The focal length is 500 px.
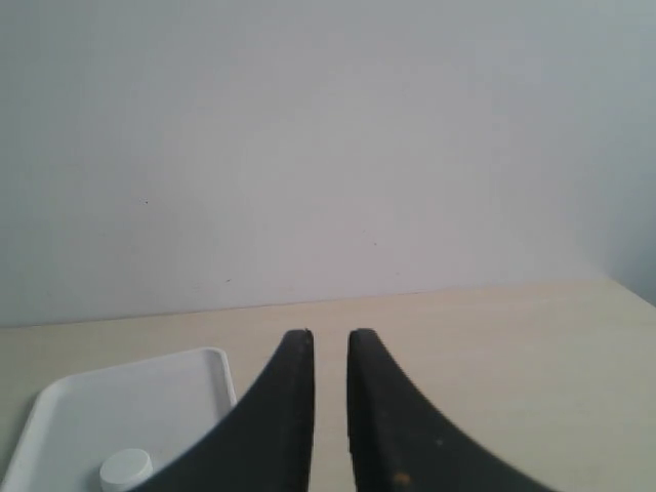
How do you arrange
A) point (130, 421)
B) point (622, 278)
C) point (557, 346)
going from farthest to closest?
point (622, 278)
point (557, 346)
point (130, 421)

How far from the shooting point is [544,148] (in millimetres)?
652

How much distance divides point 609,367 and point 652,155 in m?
0.308

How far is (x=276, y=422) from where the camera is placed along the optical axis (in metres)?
0.078

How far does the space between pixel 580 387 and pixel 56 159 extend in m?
0.641

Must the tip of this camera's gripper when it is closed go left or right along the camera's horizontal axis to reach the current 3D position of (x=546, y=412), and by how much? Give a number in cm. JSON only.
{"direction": "right", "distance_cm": 19.8}

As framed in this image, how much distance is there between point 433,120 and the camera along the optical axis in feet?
2.076

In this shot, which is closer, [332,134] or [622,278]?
[332,134]

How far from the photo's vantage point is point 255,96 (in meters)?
0.614

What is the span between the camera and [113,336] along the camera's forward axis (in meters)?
0.652

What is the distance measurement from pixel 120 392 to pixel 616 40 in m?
0.692

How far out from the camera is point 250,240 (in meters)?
0.679

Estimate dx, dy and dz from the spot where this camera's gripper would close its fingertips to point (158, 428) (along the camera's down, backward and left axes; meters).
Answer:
(0.150, -0.351, 0.156)

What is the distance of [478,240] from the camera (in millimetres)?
693

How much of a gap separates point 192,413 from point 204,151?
0.312 meters

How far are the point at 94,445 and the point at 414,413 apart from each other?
46.3 centimetres

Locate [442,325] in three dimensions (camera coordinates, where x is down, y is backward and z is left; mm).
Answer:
(118, -624, -143)

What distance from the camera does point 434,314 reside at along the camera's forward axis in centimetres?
65.5

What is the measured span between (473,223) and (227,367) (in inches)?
14.55

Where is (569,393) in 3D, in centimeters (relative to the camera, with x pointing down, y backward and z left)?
(15.5, -48.5, -23.2)

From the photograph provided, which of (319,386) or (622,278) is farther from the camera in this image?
(622,278)

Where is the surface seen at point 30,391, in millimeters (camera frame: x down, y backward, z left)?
(172, -544, 315)

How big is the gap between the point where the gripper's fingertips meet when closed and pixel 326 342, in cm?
49.1

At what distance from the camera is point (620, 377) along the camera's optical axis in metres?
0.505

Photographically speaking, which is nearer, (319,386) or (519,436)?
(519,436)

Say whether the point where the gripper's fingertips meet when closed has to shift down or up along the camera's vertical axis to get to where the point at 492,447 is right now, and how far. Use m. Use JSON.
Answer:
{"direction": "down", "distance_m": 0.147}

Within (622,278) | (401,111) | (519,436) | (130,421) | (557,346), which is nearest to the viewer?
(519,436)
